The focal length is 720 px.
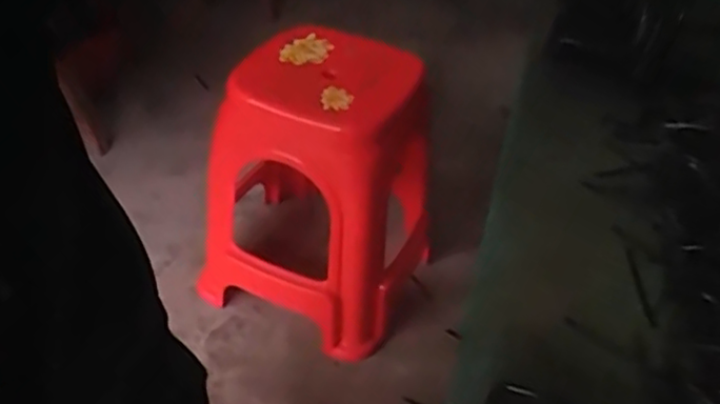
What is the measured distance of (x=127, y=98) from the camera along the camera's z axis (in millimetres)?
2199

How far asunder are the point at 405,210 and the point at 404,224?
0.033m

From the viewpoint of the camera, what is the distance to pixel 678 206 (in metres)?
0.760

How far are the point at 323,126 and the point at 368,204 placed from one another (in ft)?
0.624

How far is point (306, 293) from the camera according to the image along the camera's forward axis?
1.273 metres

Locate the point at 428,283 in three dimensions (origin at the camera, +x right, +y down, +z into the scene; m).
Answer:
(0.138, 0.163, 1.436)

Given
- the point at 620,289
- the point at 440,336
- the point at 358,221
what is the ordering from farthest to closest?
1. the point at 440,336
2. the point at 358,221
3. the point at 620,289

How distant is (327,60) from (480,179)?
19.73 inches

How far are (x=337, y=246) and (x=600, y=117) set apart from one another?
19.37 inches

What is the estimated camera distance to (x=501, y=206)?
2.605 ft

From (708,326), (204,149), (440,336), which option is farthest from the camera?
(204,149)

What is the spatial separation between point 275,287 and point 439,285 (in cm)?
33.1

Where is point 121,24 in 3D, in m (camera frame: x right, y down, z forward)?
(-0.739, -0.550, 2.222)

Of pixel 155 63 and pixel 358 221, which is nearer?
pixel 358 221

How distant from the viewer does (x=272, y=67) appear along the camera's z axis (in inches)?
48.61

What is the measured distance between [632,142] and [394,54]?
1.740 ft

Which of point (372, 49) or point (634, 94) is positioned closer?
point (634, 94)

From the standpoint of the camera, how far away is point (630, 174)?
2.671 feet

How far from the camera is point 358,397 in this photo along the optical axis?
4.182 feet

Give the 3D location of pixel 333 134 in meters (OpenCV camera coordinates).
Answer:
(-0.042, -0.107, 1.135)

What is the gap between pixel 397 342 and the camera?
4.454ft

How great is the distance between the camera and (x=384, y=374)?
130.7 centimetres

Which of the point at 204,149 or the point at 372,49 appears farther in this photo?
the point at 204,149
